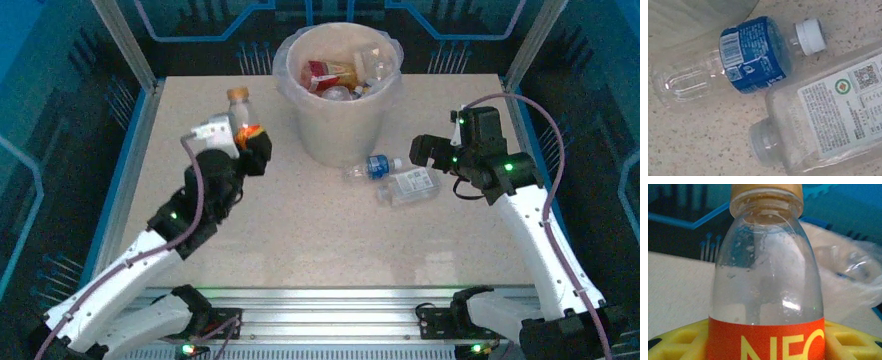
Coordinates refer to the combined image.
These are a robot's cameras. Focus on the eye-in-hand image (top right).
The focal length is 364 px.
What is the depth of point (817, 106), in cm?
29.2
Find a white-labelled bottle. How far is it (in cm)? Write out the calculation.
Position in the image: (857, 103)
Opposite edges: (828, 62), (864, 160)
Apparent span = √((864 − 828)² + (160 − 62)²) = 104 px
True span ≈ 8.1 cm
Depth = focal length × true span / apparent span = 364 × 8.1 / 104 = 28.4 cm
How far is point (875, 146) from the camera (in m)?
0.271
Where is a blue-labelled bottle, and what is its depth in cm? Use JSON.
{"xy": [728, 63], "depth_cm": 31.1}
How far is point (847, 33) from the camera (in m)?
0.354
